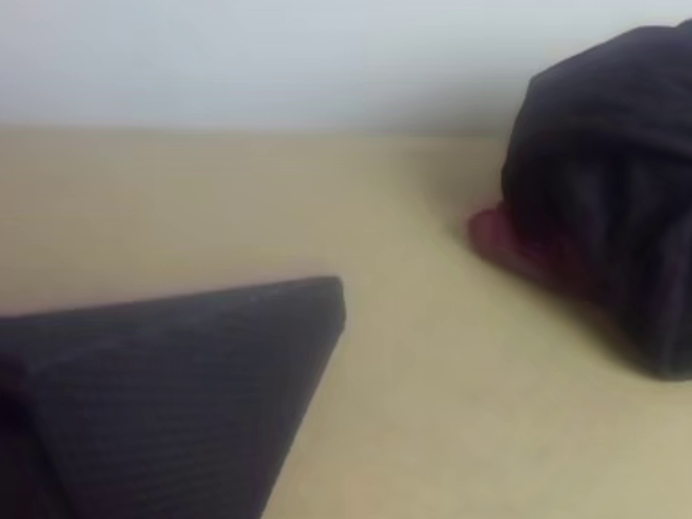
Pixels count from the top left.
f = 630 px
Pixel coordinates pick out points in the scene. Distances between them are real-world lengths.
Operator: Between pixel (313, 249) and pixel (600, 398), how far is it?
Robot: about 20.8 centimeters
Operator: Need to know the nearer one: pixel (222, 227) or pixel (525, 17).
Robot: pixel (222, 227)
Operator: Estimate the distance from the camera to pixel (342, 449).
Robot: about 26.2 centimeters
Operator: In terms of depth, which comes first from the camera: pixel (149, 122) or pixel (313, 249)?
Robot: pixel (313, 249)
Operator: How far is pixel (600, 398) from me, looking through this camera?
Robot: about 26.5 centimeters
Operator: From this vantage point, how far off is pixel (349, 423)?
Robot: about 27.4 centimeters
